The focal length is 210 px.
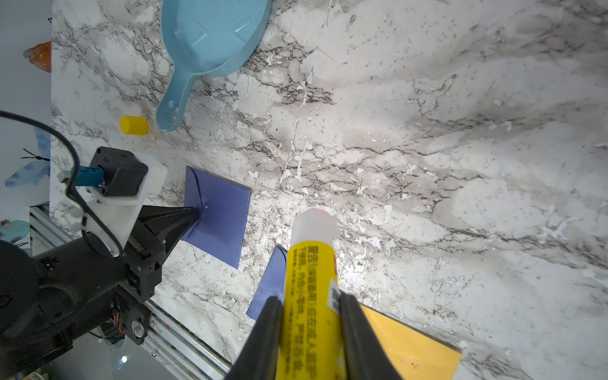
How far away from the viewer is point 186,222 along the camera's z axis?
278 mm

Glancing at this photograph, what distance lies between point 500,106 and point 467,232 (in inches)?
4.14

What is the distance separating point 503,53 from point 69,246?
16.43 inches

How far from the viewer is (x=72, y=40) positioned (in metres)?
0.366

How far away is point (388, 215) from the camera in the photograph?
22.0 centimetres

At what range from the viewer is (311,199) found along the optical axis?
247mm

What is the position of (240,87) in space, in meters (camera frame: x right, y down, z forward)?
(-0.081, -0.117, 0.264)

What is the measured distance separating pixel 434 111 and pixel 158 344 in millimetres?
535

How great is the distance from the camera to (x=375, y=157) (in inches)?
8.57

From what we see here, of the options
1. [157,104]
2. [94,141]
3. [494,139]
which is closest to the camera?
[494,139]

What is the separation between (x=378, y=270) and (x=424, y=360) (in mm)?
98

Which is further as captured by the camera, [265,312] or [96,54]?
[96,54]

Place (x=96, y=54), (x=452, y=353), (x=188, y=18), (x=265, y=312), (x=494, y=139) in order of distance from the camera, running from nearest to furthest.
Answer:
(x=265, y=312)
(x=494, y=139)
(x=452, y=353)
(x=188, y=18)
(x=96, y=54)

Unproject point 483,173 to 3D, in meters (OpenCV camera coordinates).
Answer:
(0.157, -0.013, 0.188)

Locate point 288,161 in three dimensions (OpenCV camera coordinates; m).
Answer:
(-0.020, -0.030, 0.252)

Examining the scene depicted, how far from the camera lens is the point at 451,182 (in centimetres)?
19.7

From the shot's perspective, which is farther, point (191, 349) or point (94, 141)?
point (94, 141)

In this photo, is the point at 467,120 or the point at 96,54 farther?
the point at 96,54

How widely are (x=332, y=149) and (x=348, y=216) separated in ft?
0.233

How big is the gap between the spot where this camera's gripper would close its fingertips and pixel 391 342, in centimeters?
19.7

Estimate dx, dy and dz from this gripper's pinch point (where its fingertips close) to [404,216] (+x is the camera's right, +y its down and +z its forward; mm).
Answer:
(99, -25, 119)

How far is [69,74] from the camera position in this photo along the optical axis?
1.251ft

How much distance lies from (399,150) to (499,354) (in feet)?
0.664

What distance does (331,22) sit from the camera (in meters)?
0.217

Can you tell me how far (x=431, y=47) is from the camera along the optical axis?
0.625 feet

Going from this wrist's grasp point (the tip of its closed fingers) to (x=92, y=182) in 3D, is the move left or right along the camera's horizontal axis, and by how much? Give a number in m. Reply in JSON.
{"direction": "left", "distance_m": 0.175}

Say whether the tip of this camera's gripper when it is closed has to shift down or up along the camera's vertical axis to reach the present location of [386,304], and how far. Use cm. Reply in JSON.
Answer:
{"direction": "down", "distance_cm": 6.6}
